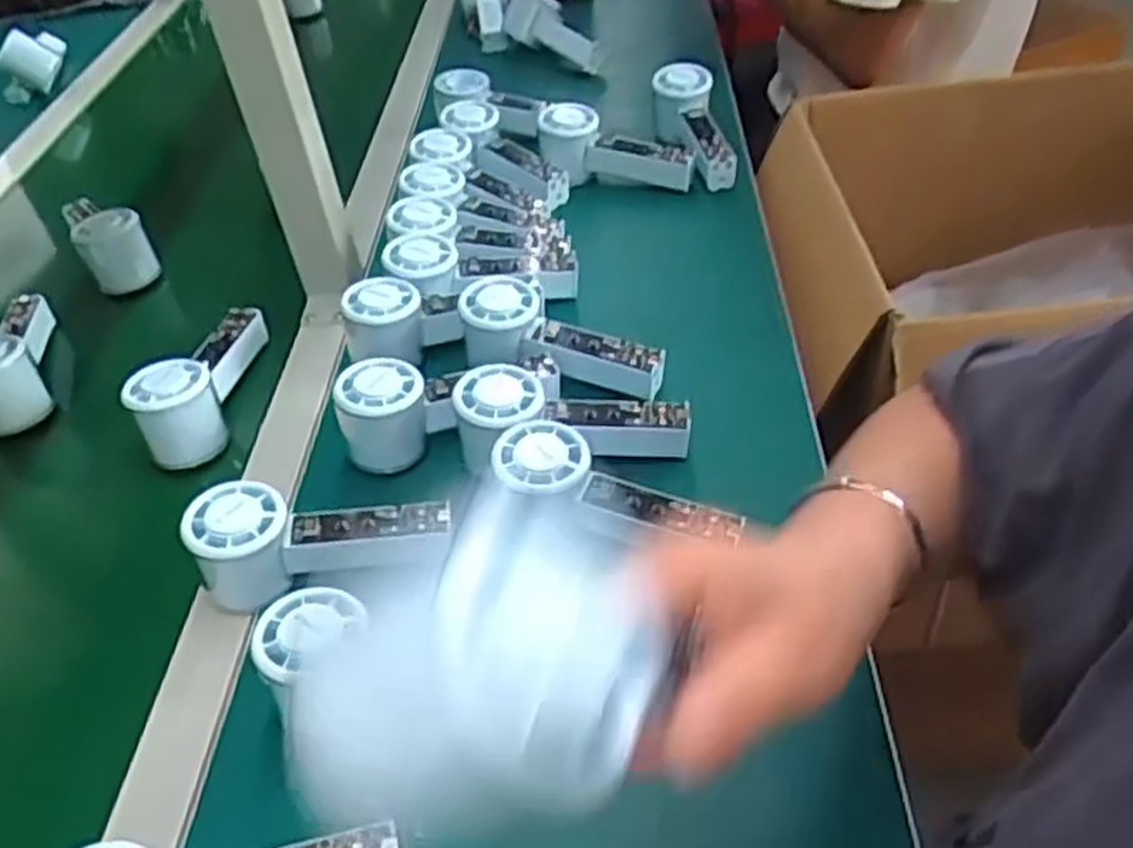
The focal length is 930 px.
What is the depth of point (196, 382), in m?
0.665
